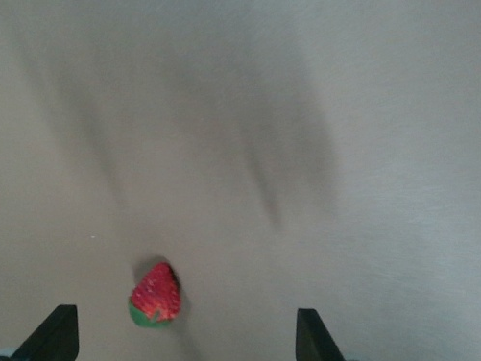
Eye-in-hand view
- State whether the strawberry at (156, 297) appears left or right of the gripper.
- The strawberry at (156, 297) lies to the gripper's left.
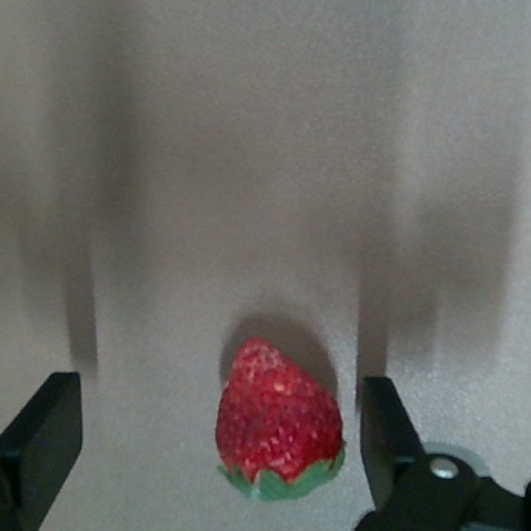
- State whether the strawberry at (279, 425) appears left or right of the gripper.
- The strawberry at (279, 425) lies to the gripper's right.
